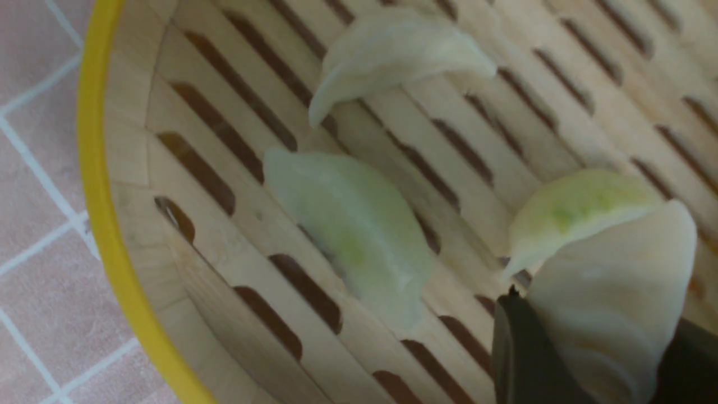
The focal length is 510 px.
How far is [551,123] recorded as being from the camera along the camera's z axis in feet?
0.58

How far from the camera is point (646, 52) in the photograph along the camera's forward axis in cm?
18.1

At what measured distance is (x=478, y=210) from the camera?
0.18 meters

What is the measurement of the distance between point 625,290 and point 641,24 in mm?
126

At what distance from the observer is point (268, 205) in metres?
0.17

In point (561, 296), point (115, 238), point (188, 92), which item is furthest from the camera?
point (188, 92)

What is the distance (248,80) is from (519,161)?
9.7 centimetres

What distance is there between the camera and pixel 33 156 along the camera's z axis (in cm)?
18.4

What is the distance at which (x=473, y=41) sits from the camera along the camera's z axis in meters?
0.17

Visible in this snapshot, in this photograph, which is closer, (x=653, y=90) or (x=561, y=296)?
(x=561, y=296)

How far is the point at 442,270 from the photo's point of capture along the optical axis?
6.85 inches

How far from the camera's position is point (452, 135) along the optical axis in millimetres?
177

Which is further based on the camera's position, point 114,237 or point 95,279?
point 95,279

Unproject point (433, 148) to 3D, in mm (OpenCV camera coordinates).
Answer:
(22, -22, 176)

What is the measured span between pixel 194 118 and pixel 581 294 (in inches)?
5.24

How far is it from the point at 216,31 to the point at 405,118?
0.07 m

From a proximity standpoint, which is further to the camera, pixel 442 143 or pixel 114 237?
pixel 442 143

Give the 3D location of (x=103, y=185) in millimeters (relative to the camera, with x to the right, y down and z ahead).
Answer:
(-66, -6, 127)

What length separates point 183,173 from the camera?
0.17 m

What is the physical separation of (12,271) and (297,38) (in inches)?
5.16

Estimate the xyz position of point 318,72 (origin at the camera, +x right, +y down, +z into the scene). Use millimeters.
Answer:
(-18, -48, 176)

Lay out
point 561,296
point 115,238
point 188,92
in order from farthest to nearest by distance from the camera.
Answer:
point 188,92 → point 115,238 → point 561,296

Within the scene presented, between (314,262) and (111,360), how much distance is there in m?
0.08
